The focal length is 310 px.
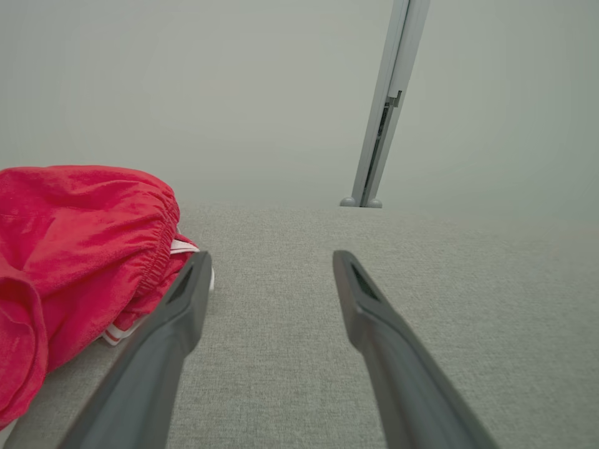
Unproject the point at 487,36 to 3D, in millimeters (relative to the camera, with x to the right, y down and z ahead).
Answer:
(392, -393, 658)

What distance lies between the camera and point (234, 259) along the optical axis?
30.5cm

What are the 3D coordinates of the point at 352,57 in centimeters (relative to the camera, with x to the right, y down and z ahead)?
(11.0, -35.2, 66.0)

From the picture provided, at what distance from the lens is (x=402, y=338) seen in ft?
0.23

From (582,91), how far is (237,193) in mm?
852

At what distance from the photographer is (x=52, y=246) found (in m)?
0.18

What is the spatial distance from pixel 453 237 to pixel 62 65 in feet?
2.64

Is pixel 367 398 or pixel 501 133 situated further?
pixel 501 133

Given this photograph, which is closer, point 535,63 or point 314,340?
point 314,340

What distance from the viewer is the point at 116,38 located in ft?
1.95

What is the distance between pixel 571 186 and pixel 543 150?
16.2cm

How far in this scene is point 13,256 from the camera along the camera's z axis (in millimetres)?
188

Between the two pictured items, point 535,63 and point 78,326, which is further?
point 535,63

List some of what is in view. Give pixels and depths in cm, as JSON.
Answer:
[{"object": "red garment", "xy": [42, 250], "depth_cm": 17.4}]

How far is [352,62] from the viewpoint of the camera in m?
0.66

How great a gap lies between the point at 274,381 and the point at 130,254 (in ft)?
0.41

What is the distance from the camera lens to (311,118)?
71.3cm

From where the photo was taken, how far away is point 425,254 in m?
0.35
